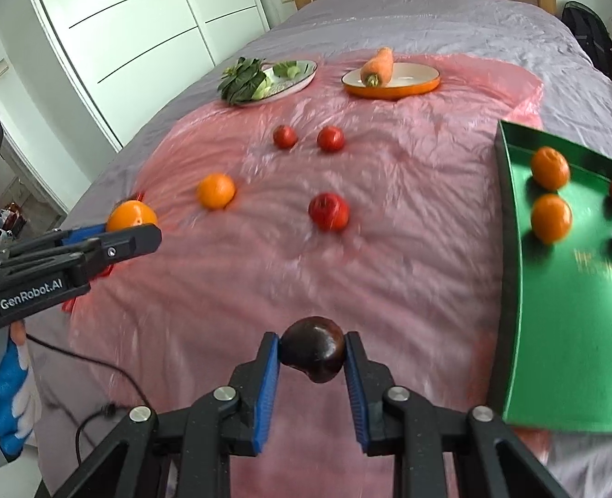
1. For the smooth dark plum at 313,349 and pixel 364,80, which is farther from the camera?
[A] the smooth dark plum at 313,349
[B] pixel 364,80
B
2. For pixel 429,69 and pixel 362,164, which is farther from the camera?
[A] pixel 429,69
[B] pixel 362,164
A
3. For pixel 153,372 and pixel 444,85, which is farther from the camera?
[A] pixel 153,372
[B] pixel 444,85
B
